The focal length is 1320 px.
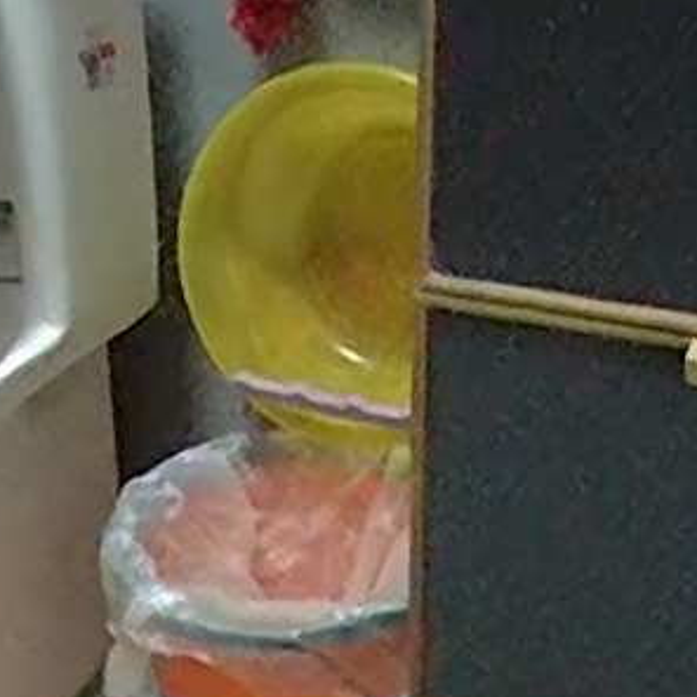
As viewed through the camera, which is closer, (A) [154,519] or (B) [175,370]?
(A) [154,519]

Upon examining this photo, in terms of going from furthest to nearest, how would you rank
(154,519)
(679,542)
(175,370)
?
(175,370) > (154,519) > (679,542)

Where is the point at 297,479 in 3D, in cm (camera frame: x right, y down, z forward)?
(-4.0, 10.4, 107.6)

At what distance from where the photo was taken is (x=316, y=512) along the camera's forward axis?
108.3 cm

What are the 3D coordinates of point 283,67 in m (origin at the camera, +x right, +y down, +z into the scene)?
(-0.051, -0.221, 1.026)

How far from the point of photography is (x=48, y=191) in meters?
0.990

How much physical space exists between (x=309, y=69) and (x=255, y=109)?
0.059 m

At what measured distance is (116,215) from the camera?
105.5 centimetres

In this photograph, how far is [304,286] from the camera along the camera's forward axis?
106.8cm

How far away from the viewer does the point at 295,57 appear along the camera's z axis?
1015 mm

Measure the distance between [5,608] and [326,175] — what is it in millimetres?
432

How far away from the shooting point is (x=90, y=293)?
3.498 feet

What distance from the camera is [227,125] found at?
1.025 meters

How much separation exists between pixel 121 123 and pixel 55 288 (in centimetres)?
13.7

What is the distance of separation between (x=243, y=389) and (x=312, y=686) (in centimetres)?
23.8

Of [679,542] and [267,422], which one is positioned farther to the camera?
[267,422]

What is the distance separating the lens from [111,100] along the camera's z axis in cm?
101.2

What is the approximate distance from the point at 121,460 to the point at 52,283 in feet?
0.757

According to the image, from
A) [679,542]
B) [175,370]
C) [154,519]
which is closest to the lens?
[679,542]

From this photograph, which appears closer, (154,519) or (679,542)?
(679,542)

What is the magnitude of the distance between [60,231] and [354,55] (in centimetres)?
25.8

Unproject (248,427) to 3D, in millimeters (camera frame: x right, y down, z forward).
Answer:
(-79, 62, 1070)

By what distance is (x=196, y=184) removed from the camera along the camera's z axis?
103.9cm
